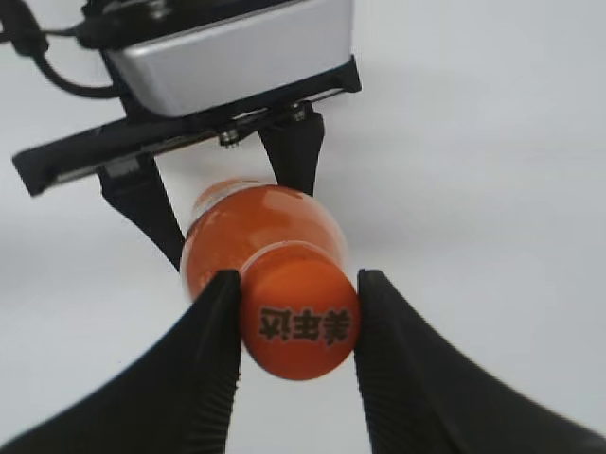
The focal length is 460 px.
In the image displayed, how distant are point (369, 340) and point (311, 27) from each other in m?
0.09

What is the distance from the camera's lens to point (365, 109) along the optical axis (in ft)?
1.16

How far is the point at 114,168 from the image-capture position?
20.5 cm

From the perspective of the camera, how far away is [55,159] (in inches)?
7.69

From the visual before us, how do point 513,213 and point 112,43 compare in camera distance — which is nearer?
point 112,43

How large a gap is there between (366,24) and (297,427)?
0.31 m

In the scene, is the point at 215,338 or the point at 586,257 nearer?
the point at 215,338

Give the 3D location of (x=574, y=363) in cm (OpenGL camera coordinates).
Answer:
(23.9, -13.7, -41.5)

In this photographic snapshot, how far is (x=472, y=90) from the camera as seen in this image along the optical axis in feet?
1.23

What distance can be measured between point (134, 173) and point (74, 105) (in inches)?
5.38

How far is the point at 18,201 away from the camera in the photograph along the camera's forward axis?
1.001 feet

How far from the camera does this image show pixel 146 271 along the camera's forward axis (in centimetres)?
32.5

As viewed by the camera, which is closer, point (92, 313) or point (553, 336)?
point (92, 313)

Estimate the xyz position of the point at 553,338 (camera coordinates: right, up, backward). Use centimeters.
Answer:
(21.6, -11.2, -40.8)

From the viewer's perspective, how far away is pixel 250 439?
0.35 m

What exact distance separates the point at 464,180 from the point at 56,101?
0.30m

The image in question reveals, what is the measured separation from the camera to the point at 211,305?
9.7 centimetres

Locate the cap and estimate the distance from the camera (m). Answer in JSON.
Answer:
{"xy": [298, 321], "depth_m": 0.105}
